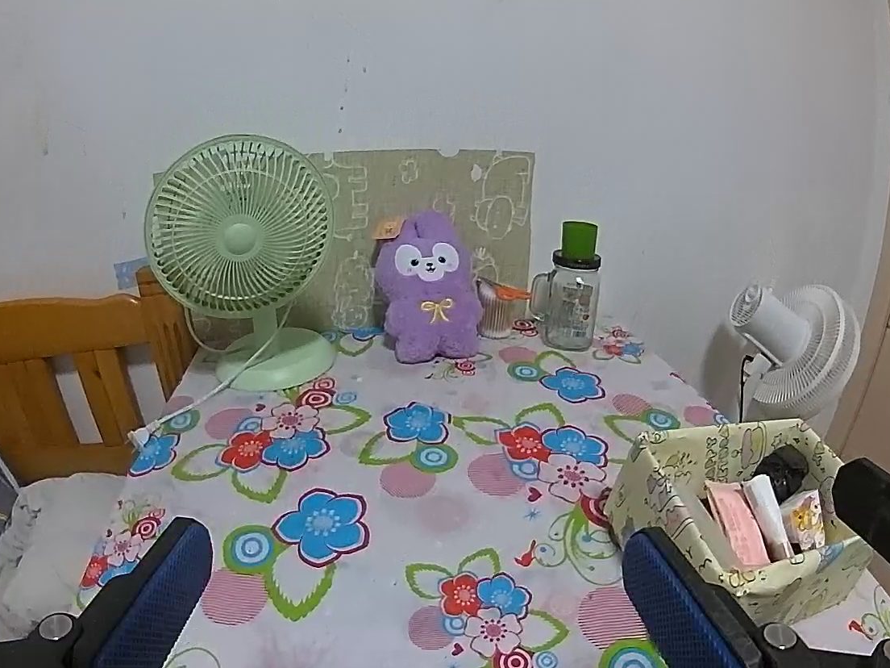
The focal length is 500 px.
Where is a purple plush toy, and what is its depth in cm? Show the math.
Pixel: (424, 266)
Edge pixels: (387, 296), (472, 278)
Apparent size = sqrt((472 - 387)^2 + (296 - 278)^2) = 87 px
True size ≈ 12.5 cm
Depth = focal length * true size / apparent size = 500 * 12.5 / 87 = 71.8 cm
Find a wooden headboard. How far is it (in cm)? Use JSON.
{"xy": [3, 382], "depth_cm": 69.6}
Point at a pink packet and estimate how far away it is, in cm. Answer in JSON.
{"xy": [733, 514], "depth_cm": 32.1}
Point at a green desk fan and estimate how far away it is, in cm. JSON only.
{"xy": [240, 211], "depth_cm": 48.9}
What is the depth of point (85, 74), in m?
0.54
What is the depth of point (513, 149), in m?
0.71
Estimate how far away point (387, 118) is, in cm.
66.6
